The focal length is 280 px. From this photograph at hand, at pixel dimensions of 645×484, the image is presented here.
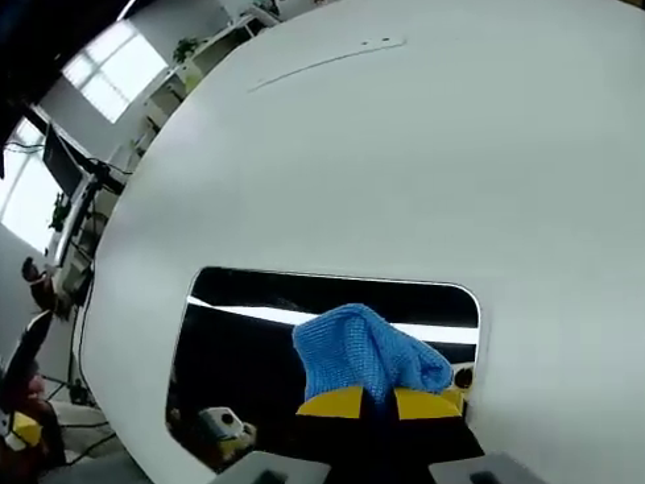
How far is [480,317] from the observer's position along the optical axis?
0.116 metres

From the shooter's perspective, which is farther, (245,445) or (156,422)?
(156,422)

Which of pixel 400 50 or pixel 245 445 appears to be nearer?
pixel 245 445

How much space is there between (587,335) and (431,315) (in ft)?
0.289

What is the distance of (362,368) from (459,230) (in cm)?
9.7

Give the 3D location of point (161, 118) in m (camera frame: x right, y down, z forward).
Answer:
(-2.666, -2.026, 3.626)

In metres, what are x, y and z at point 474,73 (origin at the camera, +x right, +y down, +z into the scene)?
(0.142, -0.174, 0.209)

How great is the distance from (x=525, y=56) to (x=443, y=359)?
0.326 m

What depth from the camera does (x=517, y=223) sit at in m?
0.130

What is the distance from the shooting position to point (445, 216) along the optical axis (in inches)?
6.08

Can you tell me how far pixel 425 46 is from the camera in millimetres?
270

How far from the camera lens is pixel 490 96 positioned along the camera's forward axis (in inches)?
7.28

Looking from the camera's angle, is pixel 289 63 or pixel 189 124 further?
pixel 189 124

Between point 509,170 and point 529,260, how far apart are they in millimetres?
65

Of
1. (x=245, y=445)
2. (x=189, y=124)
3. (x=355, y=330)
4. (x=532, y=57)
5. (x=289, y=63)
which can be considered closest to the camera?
(x=355, y=330)

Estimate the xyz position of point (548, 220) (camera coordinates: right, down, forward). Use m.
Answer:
(0.129, -0.015, 0.121)

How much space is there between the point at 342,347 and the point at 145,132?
4979 millimetres

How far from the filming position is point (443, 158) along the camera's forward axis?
0.574ft

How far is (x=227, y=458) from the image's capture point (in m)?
0.140

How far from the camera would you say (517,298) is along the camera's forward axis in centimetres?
11.3

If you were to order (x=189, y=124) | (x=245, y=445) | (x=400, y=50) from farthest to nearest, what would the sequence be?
1. (x=189, y=124)
2. (x=400, y=50)
3. (x=245, y=445)

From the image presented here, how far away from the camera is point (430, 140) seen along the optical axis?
188mm

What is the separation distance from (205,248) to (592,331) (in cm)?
30.4
